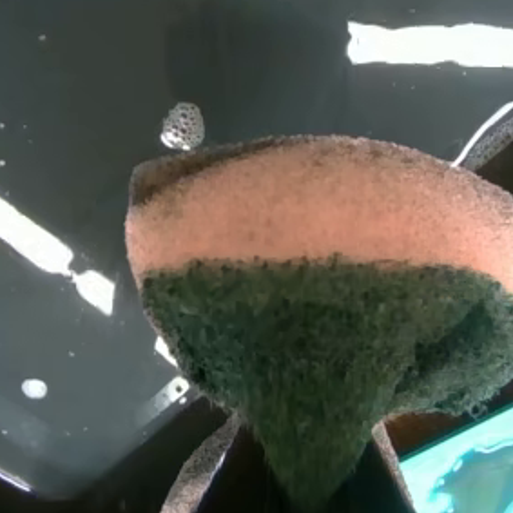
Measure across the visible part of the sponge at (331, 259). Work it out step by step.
True size ≈ 4.2 cm
Opposite edges: (261, 140), (420, 410)
Apparent size = √((420 - 261)² + (410 - 140)²) = 313 px
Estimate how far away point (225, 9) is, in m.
0.15
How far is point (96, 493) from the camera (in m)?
0.21
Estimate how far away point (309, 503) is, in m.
0.07
